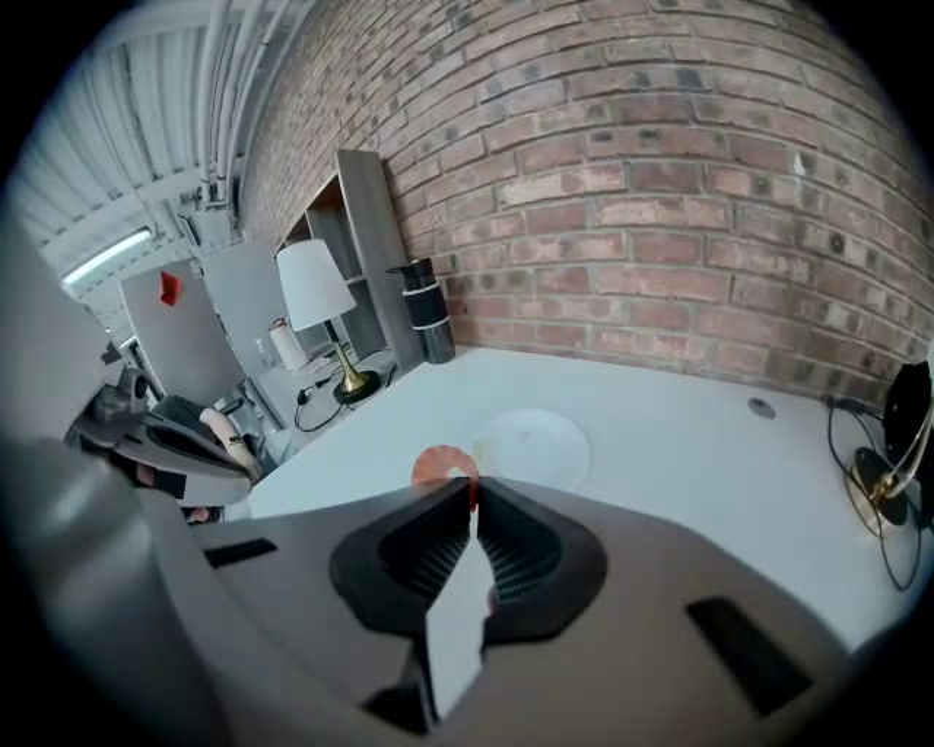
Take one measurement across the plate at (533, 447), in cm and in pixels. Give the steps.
Physical size ≈ 15.1 cm
Opposite edges: (476, 435), (590, 456)
Size in pixels = √((590 - 476)² + (456 - 435)²) = 116 px
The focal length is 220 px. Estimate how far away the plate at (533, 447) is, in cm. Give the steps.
Depth = focal length · physical size / size in pixels = 220 · 15.1 / 116 = 28.6 cm
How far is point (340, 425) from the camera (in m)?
0.398
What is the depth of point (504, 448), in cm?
28.3
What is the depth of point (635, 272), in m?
0.305
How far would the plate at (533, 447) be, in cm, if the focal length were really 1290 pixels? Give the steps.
Depth = focal length · physical size / size in pixels = 1290 · 15.1 / 116 = 167.9 cm
